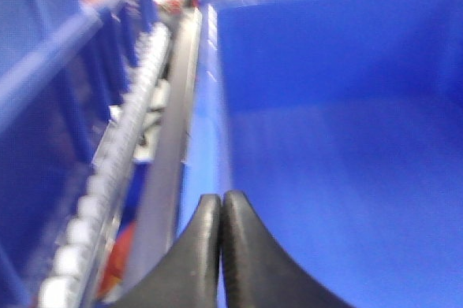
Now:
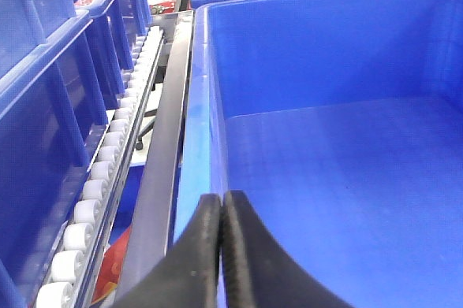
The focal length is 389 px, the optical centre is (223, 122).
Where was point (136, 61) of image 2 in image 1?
[140, 57]
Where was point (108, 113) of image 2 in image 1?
[112, 109]
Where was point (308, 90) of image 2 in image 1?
[313, 89]
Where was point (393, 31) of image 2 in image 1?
[399, 31]
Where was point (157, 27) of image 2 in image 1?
[161, 24]
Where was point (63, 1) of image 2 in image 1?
[70, 0]
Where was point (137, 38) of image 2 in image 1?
[141, 34]
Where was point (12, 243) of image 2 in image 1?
[16, 237]
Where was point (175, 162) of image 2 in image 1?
[179, 160]
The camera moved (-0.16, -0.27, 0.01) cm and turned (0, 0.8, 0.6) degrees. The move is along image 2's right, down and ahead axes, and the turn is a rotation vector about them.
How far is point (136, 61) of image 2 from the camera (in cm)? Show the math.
Same point in image 1: (140, 57)
Lens distortion: small
With the camera's turn undone = (140, 57) rotated by (0, -0.8, -0.6) degrees = (134, 58)
Parallax in y = 58 - 61 = -3 px, too small to triangulate
Estimated depth ~ 80.4 cm
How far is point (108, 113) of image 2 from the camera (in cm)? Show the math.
Same point in image 1: (112, 109)
Lens distortion: small
With the camera's turn undone = (112, 109) rotated by (0, -0.8, -0.6) degrees = (106, 110)
Parallax in y = 110 - 113 = -3 px, too small to triangulate
Estimated depth ~ 63.1 cm
